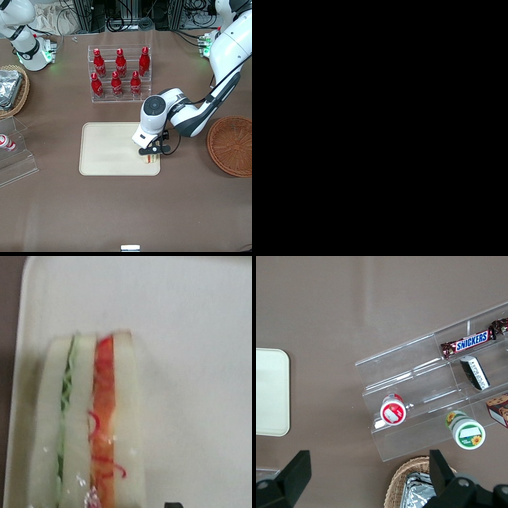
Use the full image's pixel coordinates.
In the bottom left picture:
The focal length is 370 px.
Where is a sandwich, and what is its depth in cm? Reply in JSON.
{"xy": [89, 461], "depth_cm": 16.5}
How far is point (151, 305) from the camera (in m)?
0.224
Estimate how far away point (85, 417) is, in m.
0.181
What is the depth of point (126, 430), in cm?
17.9
